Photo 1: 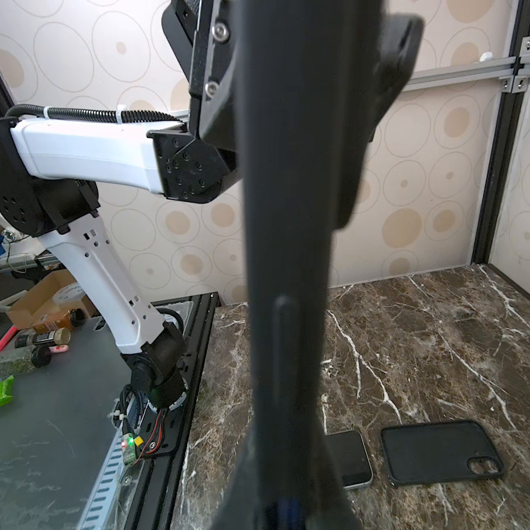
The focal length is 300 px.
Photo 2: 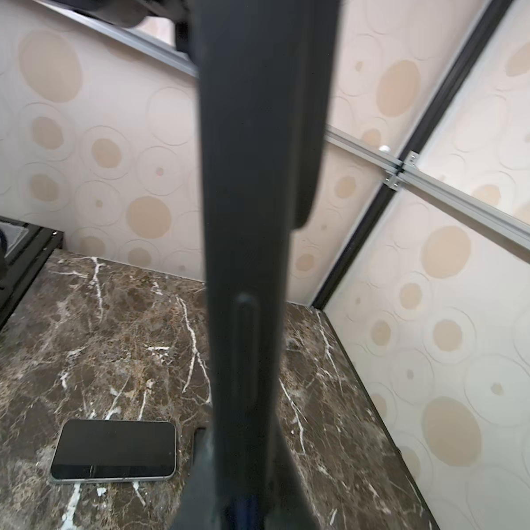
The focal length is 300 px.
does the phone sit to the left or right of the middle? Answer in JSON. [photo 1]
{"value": "right"}
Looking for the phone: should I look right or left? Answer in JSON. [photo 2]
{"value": "left"}
